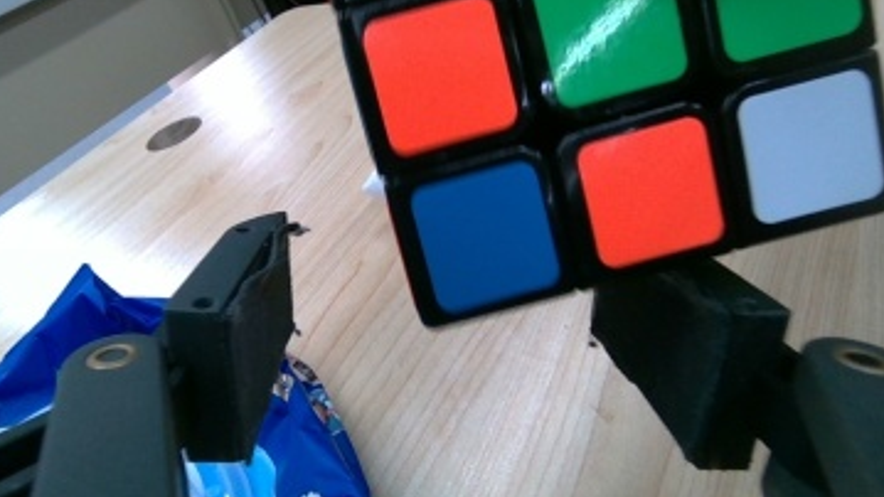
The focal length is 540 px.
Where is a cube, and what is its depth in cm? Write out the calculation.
Position in the image: (609, 107)
Edge pixels: (367, 141), (873, 14)
Apparent span = sqrt((873 - 367)^2 + (141 - 14)^2) = 522 px
Real span ≈ 6.4 cm
Depth = focal length * real span / apparent span = 540 * 6.4 / 522 = 6.6 cm
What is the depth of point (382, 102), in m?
0.072
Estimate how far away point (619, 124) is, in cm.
7.0
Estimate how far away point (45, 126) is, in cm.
141.4
